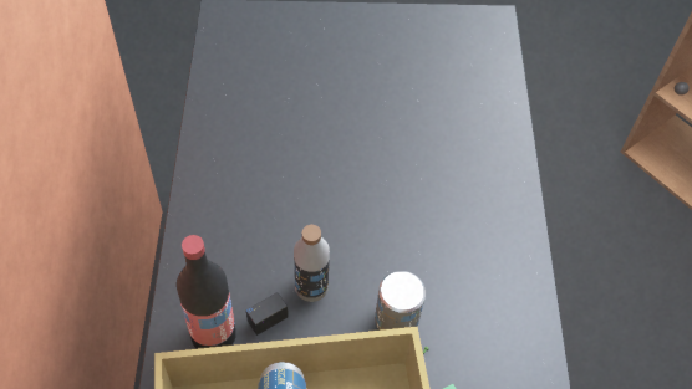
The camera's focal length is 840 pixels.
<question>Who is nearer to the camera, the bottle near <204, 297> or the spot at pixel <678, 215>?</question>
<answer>The bottle near <204, 297></answer>
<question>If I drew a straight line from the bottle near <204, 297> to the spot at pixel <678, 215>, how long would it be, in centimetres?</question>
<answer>191 cm</answer>
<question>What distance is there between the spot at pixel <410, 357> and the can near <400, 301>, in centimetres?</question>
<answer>9 cm</answer>
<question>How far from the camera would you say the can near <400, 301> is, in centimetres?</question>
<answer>133 cm</answer>
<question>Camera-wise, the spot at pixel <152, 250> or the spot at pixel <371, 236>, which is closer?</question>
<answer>The spot at pixel <371, 236></answer>
